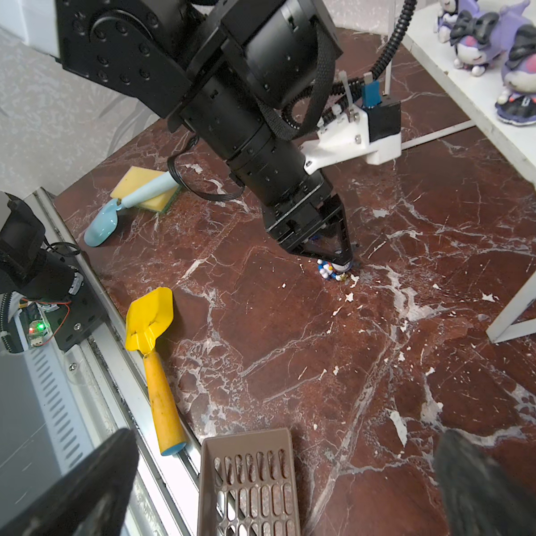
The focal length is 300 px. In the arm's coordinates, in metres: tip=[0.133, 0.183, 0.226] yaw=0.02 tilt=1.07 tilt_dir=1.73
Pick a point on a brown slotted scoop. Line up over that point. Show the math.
Brown slotted scoop: pixel (246, 503)
Spot straight below the gripper: (340, 468)
Error right in the image ≈ -0.087 m
Error up in the image ≈ -0.024 m
Image right, in the arm's axes = (cos(yaw), sin(yaw)) = (cos(0.02), sin(0.02)) = (1.000, 0.020)
Image up, in the arm's axes = (-sin(yaw), cos(yaw)) = (-0.020, 1.000)
Move = error right × image right + error up × image up = -0.087 × (1.000, 0.020) + (-0.024) × (-0.020, 1.000) = (-0.087, -0.026) m
New position = tip + move = (0.133, 0.183) + (-0.087, -0.026) = (0.046, 0.157) m
Distance to move = √((-0.087)² + (-0.026)²) = 0.091 m
Lined up already (within 0.02 m)? 0.091 ≥ 0.02, so no
